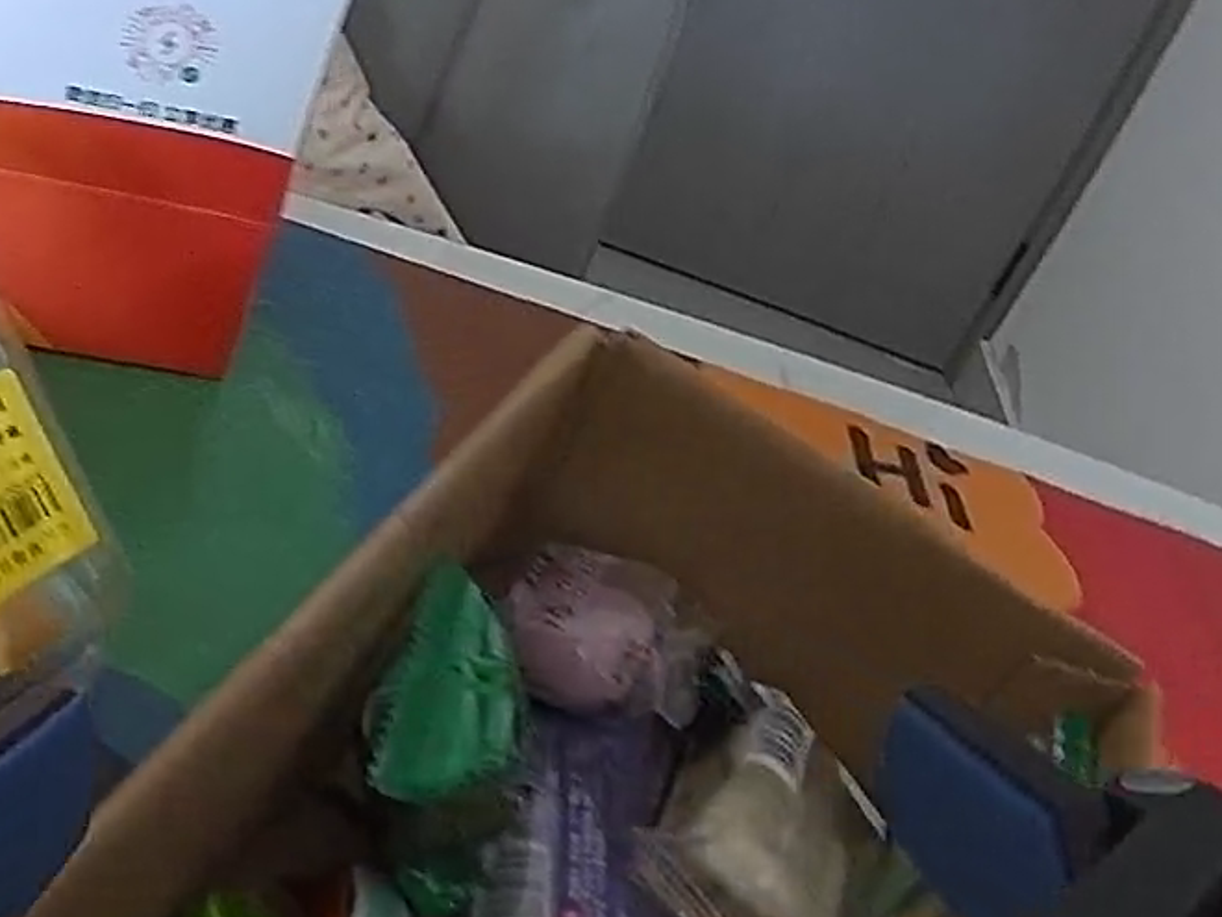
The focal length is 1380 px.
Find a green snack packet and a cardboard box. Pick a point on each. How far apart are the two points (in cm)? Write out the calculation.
Green snack packet: pixel (441, 721), depth: about 24.2 cm
Cardboard box: pixel (617, 445), depth: about 31.3 cm
Offset across the image: about 5.9 cm
Depth offset = 31.3 - 24.2 = 7.1 cm
Straight-line distance = sqrt(offset across the image^2 + depth offset^2) = sqrt(5.9^2 + 7.1^2) = 9.2 cm
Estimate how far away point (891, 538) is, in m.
0.293
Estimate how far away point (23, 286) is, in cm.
37.9
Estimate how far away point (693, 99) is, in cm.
198.0
